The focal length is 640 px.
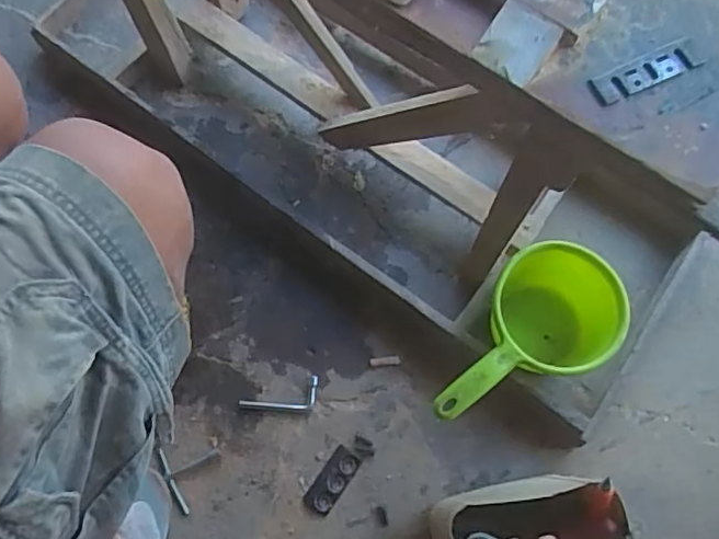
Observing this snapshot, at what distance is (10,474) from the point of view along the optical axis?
1.080 ft

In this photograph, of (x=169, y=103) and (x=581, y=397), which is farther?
(x=169, y=103)

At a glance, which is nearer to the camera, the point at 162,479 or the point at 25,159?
the point at 25,159

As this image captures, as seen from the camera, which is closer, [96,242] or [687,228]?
[96,242]

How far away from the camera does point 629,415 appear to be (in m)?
0.809

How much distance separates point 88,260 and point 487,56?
0.305 meters

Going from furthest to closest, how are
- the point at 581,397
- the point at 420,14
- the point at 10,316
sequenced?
the point at 581,397
the point at 420,14
the point at 10,316

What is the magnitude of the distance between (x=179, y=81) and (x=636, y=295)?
710 millimetres

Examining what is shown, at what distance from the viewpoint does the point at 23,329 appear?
0.346 m

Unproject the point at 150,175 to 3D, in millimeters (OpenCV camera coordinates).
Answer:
(-140, -63, 423)

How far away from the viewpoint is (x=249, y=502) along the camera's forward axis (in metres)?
0.767

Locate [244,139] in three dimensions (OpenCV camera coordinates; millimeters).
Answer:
(-167, -189, 920)

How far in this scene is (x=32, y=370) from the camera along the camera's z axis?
13.42 inches

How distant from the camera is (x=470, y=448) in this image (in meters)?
0.790

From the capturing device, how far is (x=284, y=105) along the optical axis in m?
0.919

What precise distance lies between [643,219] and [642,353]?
17.6 centimetres

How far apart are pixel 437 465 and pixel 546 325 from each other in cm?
22.7

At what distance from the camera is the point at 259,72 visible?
896 mm

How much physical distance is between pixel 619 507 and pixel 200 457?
18.52 inches

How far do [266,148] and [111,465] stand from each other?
58.9 centimetres

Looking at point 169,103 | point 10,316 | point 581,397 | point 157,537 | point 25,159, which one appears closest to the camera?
point 10,316

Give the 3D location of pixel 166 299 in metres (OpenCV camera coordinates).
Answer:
(-0.132, 0.020, 0.428)

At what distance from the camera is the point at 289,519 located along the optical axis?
76.2cm
